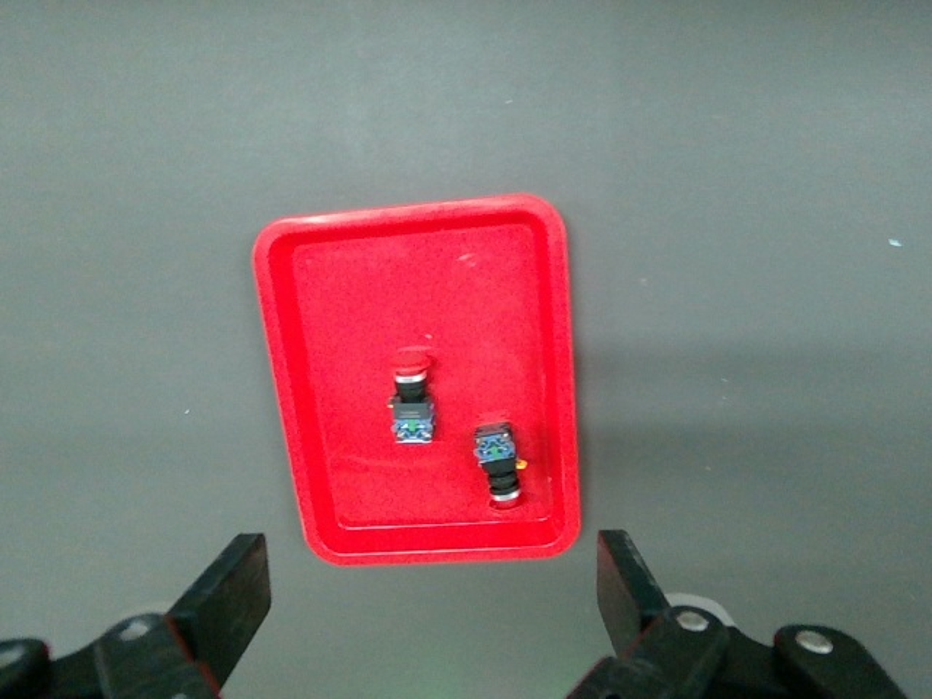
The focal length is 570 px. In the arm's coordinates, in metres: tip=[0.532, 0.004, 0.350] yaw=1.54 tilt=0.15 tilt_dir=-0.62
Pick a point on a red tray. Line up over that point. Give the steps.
Red tray: at (460, 283)
Spot straight below the gripper: (492, 339)
Gap right in the image ≈ -0.028 m
Gap up in the image ≈ 0.051 m
Image right, in the arm's axes = (cos(yaw), sin(yaw)) = (cos(1.54), sin(1.54)) = (0.031, 1.000)
Image up, in the arm's axes = (-sin(yaw), cos(yaw)) = (-1.000, 0.031)
Move = gap right * image right + gap up * image up = -0.028 * (0.031, 1.000) + 0.051 * (-1.000, 0.031) = (-0.052, -0.026) m
Goal = tip + move = (0.532, 0.004) + (-0.052, -0.026) = (0.480, -0.022) m
Length of the move = sqrt((-0.052)^2 + (-0.026)^2) = 0.058 m
Lined up to begin with (within 0.02 m)? 0.058 >= 0.02, so no
